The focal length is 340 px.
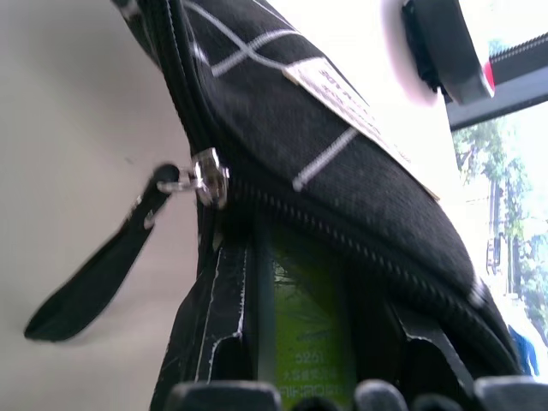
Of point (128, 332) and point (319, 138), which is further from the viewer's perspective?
point (128, 332)

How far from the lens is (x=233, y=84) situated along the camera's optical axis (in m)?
0.09

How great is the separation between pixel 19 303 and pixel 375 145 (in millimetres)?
113

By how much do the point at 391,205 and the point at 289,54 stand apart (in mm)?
56

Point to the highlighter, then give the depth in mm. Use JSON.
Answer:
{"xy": [304, 325], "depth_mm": 79}

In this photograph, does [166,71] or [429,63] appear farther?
[429,63]

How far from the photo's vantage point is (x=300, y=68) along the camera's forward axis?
0.10m

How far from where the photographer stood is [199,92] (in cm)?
7.7

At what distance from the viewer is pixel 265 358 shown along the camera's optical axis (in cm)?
6.9

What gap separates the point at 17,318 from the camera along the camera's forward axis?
100 millimetres

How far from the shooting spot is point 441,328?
6.6 centimetres

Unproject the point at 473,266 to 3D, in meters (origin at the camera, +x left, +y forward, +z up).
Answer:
(-0.046, 0.075, -0.014)

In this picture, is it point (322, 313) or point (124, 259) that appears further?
point (124, 259)

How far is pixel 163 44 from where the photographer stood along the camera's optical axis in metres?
0.08

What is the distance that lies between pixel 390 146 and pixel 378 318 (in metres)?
0.05

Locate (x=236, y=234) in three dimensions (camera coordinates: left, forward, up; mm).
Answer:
(8, 81, -7)

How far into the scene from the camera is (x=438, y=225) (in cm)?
7.7

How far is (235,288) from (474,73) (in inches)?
18.53
